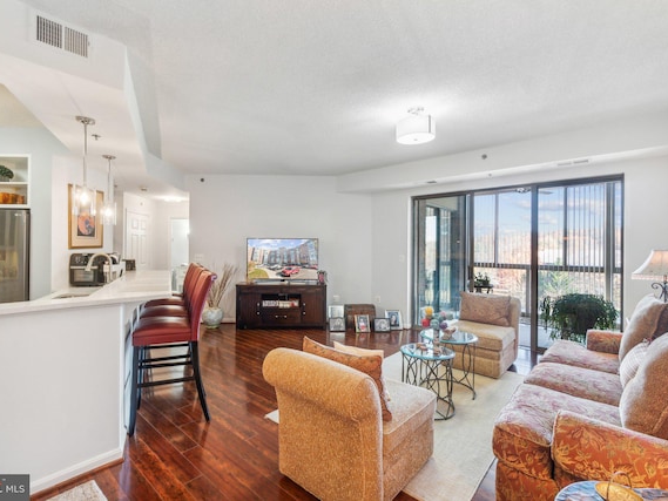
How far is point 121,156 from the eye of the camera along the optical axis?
344 centimetres

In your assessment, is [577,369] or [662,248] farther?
[662,248]

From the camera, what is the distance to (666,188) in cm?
358

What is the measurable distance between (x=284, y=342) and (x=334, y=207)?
2614 millimetres

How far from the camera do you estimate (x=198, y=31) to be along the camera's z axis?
1938 mm

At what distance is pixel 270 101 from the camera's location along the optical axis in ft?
9.60

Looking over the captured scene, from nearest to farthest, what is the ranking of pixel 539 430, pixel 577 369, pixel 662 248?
pixel 539 430
pixel 577 369
pixel 662 248

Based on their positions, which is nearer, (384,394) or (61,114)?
(384,394)

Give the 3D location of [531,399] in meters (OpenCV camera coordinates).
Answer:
(1.17, 0.89, 2.00)

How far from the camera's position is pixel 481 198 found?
496 cm

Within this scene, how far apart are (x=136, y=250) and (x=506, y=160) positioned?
6797 millimetres

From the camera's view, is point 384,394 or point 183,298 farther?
point 183,298

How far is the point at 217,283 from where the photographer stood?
225 inches

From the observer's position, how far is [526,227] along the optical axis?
457cm

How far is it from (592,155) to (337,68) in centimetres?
302

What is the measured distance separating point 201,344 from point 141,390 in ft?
5.11

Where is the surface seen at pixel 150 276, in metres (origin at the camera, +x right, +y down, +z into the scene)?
(-1.96, 0.28, 3.47)

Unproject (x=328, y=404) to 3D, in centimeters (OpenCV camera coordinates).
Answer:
(-3, 71, 152)

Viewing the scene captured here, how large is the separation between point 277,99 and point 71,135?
178cm

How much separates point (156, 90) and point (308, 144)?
6.22 ft

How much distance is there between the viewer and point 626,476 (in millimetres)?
1328

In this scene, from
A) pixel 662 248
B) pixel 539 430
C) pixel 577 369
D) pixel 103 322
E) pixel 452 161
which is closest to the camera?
pixel 539 430

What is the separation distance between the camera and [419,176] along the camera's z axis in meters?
4.98
